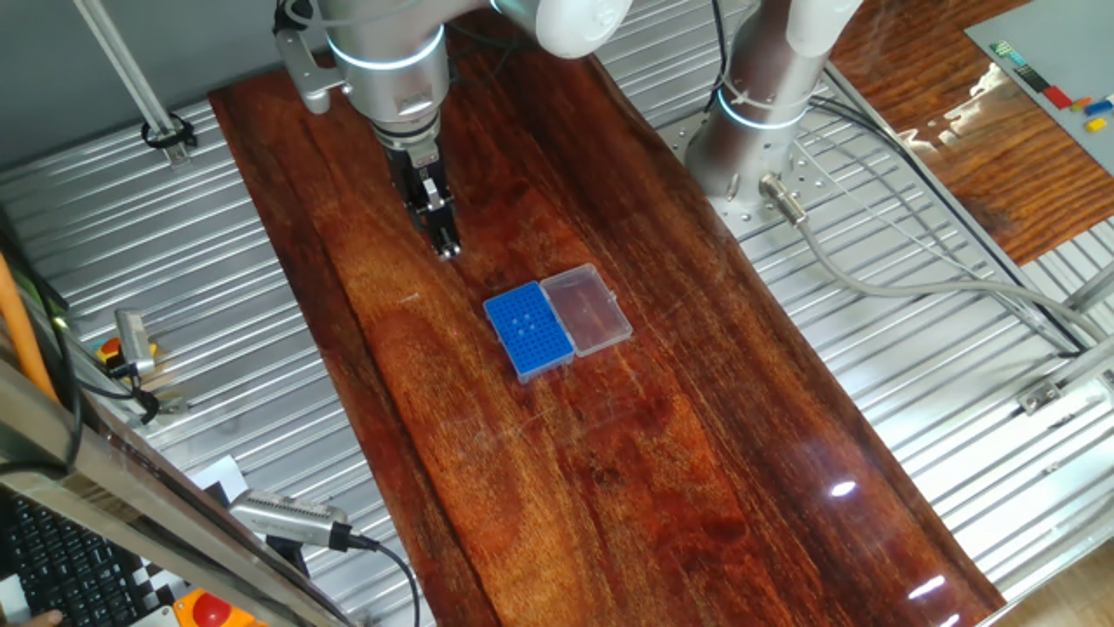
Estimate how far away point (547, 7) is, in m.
0.613
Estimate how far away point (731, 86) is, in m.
1.057
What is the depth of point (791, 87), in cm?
101.5
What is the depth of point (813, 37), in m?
0.937
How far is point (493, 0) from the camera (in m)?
0.659
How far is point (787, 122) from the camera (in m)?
1.080
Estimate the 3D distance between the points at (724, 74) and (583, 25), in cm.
49.4
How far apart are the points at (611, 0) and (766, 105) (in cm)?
47.2
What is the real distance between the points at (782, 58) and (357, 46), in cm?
54.5
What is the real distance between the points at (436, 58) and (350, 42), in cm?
8.5
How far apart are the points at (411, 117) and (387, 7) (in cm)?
12.8
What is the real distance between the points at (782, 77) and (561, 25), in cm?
47.6
